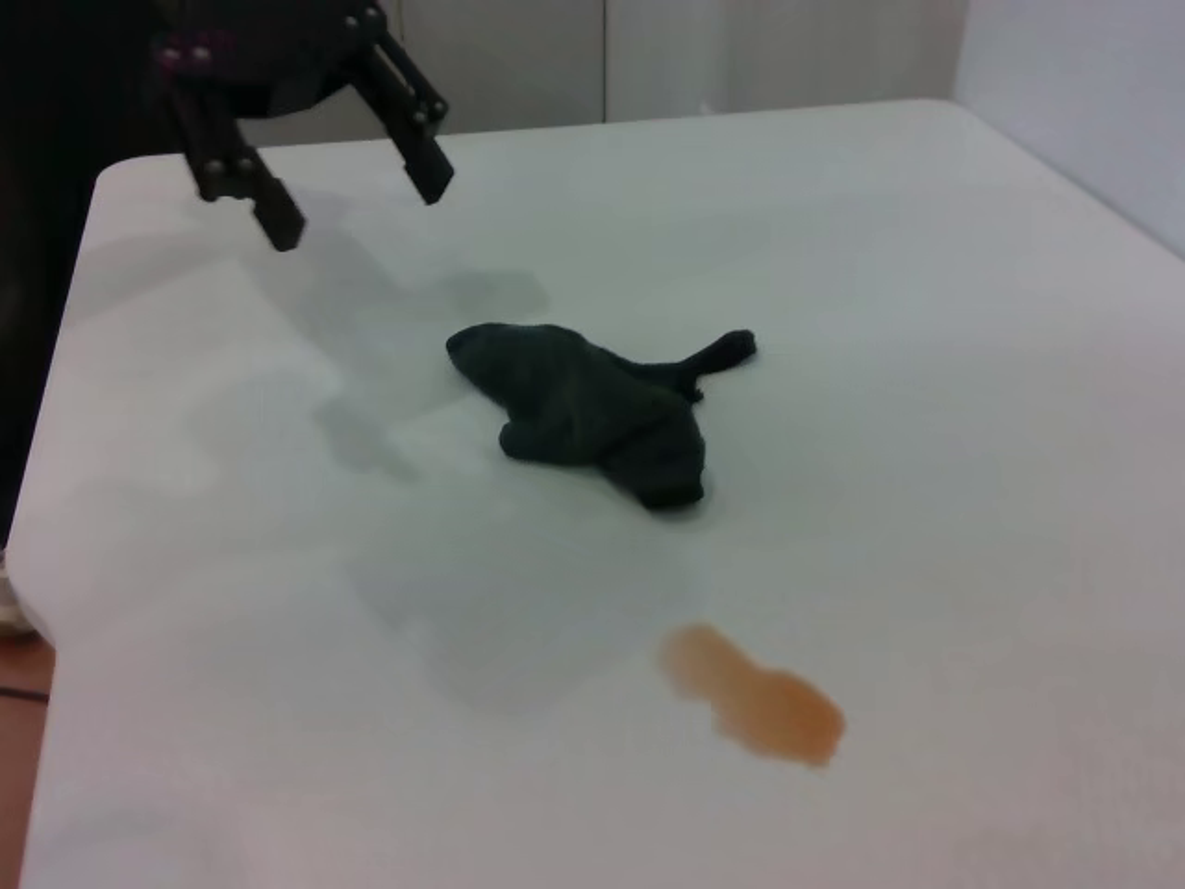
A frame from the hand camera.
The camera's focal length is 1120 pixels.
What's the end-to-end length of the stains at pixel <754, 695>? 0.066 m
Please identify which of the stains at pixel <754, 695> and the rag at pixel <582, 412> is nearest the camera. the stains
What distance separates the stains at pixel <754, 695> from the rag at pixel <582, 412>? 0.137 m
